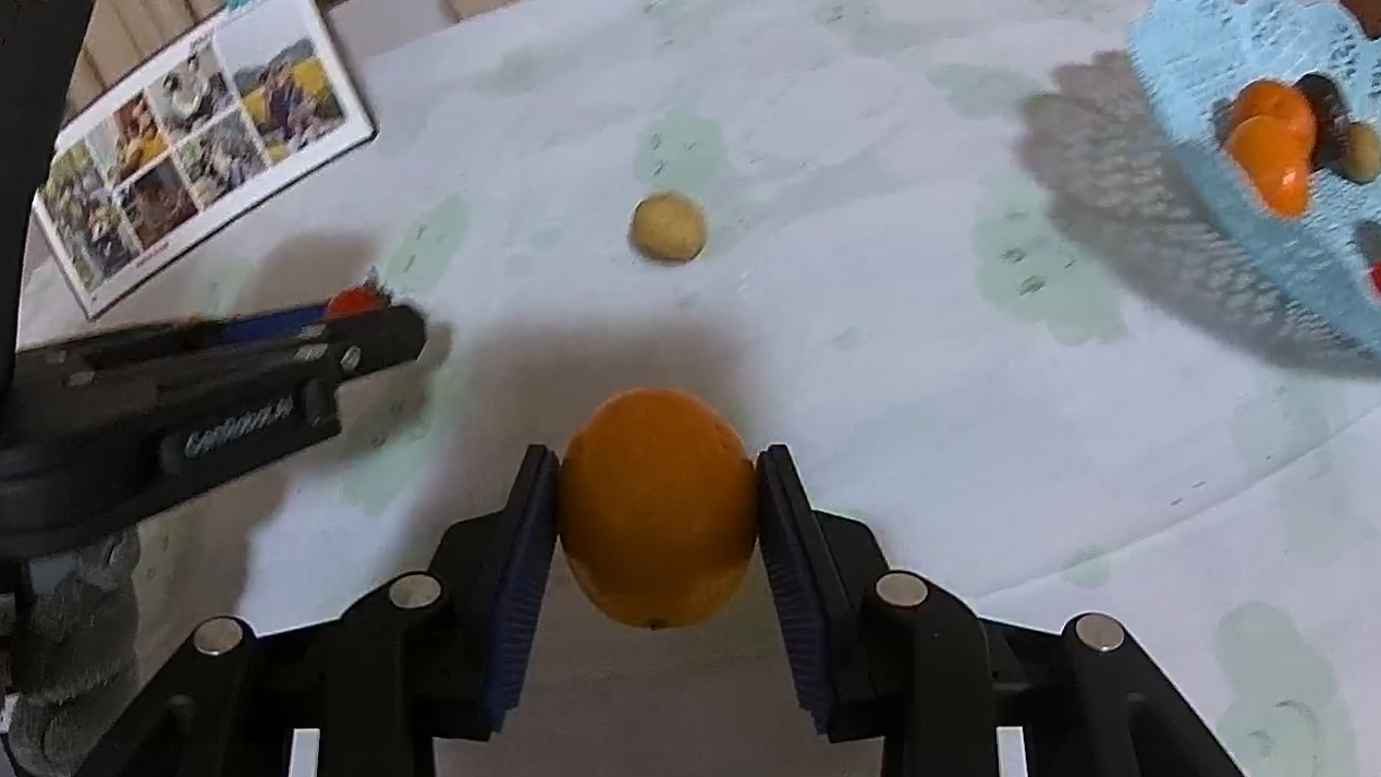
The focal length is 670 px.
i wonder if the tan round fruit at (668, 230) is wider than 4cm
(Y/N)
N.

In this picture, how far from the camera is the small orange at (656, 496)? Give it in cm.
10

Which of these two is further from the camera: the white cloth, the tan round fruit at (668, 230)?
tan round fruit

